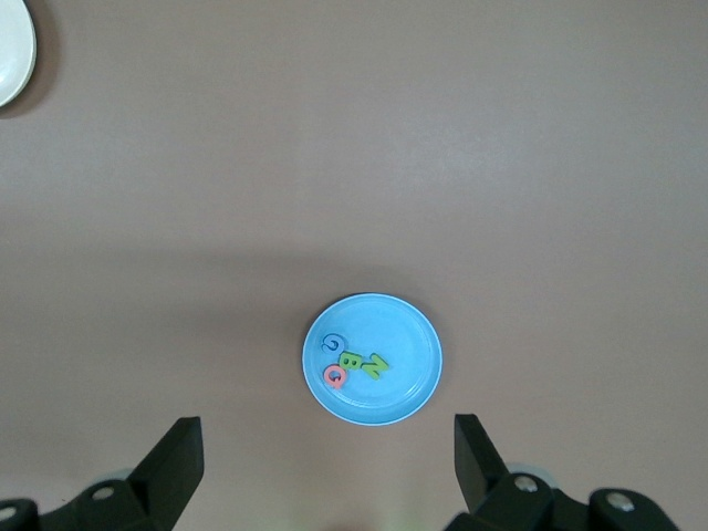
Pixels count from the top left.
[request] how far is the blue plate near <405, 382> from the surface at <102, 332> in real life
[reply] 18in.
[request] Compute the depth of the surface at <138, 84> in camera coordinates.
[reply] 23in.
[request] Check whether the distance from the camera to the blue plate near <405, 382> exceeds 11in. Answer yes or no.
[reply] Yes.
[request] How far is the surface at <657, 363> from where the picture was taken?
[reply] 24in.
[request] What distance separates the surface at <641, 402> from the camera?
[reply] 25in.
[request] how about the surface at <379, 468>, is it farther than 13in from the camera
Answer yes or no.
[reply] Yes.
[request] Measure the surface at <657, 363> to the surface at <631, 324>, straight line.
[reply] 3in.
